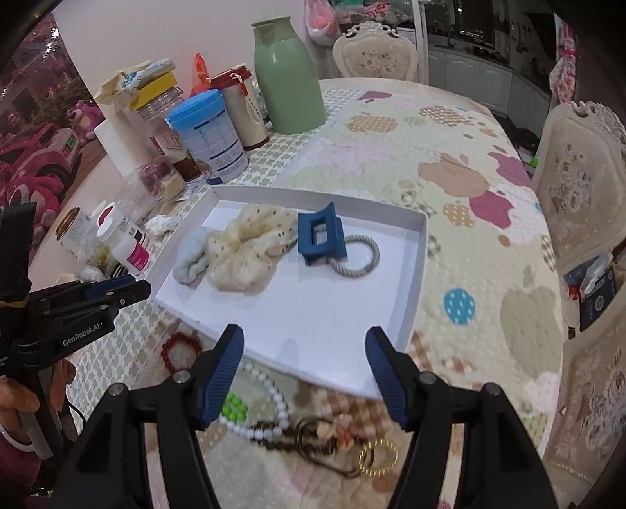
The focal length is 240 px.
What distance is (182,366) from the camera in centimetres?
24.7

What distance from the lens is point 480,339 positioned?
189 millimetres

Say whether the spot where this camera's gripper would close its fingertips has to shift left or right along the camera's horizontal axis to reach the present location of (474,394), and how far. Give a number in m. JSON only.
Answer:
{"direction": "right", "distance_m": 0.065}

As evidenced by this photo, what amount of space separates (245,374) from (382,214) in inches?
9.59

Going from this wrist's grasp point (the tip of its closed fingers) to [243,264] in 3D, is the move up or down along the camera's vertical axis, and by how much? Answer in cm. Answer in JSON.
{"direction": "up", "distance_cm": 4.0}

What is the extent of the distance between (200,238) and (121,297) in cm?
15.3

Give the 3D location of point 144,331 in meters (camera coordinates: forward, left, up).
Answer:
(0.286, 0.230, -0.092)

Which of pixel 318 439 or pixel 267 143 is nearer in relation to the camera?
pixel 318 439

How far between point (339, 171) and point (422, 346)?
289 millimetres

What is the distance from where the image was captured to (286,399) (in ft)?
0.68

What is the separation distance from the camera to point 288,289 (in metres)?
0.27

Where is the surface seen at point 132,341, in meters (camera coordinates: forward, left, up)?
(0.281, 0.255, -0.111)

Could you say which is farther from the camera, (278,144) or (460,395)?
(278,144)

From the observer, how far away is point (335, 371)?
0.694 feet

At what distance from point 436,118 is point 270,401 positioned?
0.63m

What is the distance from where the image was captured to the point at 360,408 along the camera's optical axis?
0.619 feet

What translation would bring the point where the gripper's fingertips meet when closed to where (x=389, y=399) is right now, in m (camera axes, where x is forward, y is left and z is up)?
(-0.050, -0.033, -0.015)

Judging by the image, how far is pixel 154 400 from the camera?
2.51 inches

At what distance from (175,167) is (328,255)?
0.41 metres

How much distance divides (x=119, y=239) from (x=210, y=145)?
0.723 ft

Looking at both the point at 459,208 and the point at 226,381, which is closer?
the point at 226,381

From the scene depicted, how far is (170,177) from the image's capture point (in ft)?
1.34

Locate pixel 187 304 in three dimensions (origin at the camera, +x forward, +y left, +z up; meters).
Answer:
(0.290, 0.151, -0.048)

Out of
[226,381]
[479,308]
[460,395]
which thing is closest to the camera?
[460,395]

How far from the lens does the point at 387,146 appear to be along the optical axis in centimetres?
38.2

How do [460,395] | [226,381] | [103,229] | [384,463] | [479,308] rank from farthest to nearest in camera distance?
[103,229], [479,308], [384,463], [226,381], [460,395]

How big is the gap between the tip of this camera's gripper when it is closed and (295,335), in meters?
0.12
